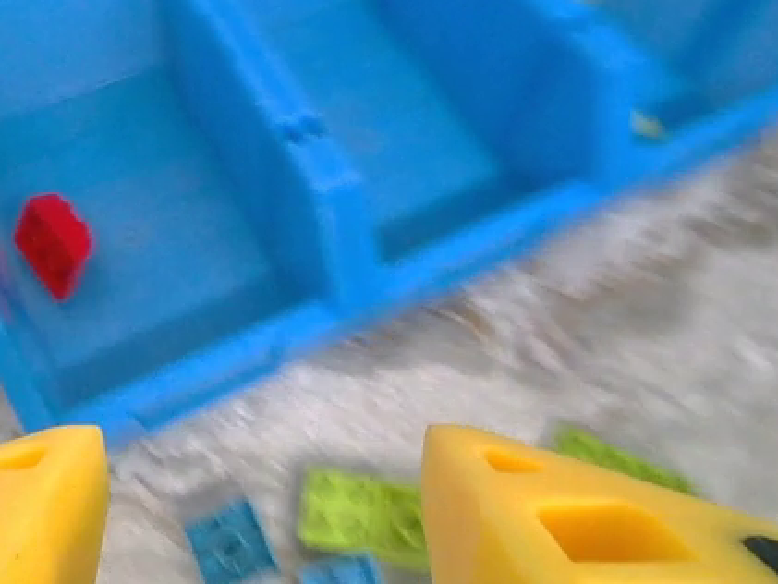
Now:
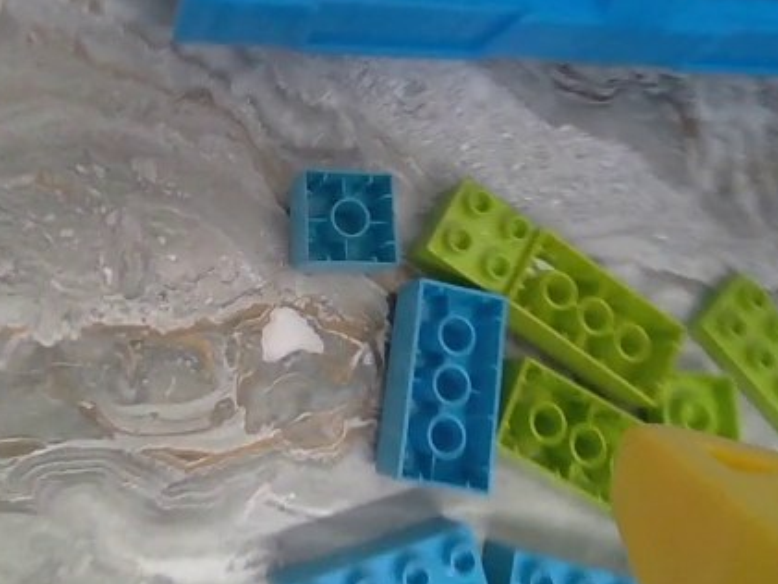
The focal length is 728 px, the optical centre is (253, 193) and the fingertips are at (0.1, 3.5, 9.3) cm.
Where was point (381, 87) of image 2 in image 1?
[229, 416]
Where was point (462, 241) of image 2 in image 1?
[320, 518]
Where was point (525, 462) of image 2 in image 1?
out of view
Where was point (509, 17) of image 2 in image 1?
[274, 348]
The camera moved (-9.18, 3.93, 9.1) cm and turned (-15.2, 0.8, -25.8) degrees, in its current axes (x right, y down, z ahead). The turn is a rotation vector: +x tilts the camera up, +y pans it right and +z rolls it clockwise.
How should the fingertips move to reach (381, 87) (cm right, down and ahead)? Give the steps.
Match in image 1: (229, 416)
Lens distortion: small
With the camera's turn undone = (229, 416) rotated by (15.2, -0.8, 25.8) degrees = (171, 189)
Shift in x = 171 - 381 = -210 px
Pixels from centre = 171 - 253 = -82 px
Depth = (focal length * move right - pixels from centre * move ahead) / shift = (728 * (-9.18) - (-82) * 9.1) / (-210) = (-6683.04 - (-746.2)) / (-210) = -5936.84 / (-210) = 28.3 cm
Right of the camera = (x - centre x) * depth / focal length = (381 - 253) * 28.3 / 728 = 5.0 cm
Down from the camera = (y - centre y) * depth / focal length = (87 - 193) * 28.3 / 728 = -4.1 cm
From the fingertips = (right, down, depth) - fingertips = (5.0, -4.1, 28.3) - (0.1, 3.5, 9.3) = (4.9, -7.6, 19.0) cm
Between the fingers? no
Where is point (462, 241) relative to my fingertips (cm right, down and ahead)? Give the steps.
Match in image 1: (320, 518)
Lens distortion: small
With the camera's turn undone = (320, 518) rotated by (15.2, -0.8, 25.8) degrees = (209, 307)
Shift in x = 209 - 462 = -253 px
Pixels from centre = 209 - 253 = -44 px
Depth = (focal length * move right - pixels from centre * move ahead) / shift = (728 * (-9.18) - (-44) * 9.1) / (-253) = (-6683.04 - (-400.4)) / (-253) = -6282.64 / (-253) = 24.8 cm
Right of the camera = (x - centre x) * depth / focal length = (462 - 253) * 24.8 / 728 = 7.1 cm
Down from the camera = (y - centre y) * depth / focal length = (241 - 193) * 24.8 / 728 = 1.6 cm
From the fingertips = (right, down, depth) - fingertips = (7.1, 1.6, 24.8) - (0.1, 3.5, 9.3) = (7.0, -1.9, 15.5) cm
Between the fingers? no
